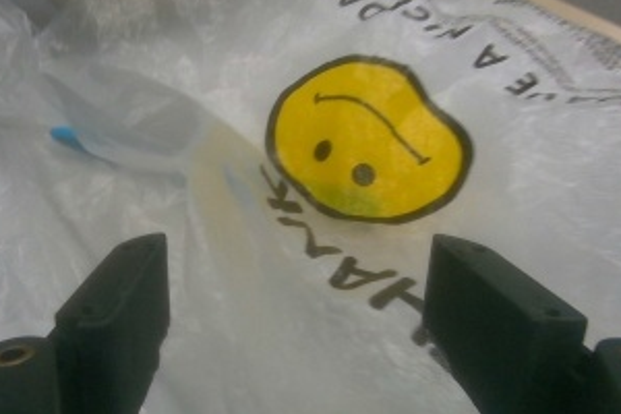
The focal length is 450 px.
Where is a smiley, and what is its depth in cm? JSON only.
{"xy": [365, 139], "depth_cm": 22.9}
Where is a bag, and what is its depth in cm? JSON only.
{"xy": [317, 328], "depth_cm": 19.5}
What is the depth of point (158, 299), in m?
0.090
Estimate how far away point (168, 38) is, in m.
0.287
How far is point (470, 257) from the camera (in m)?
0.088
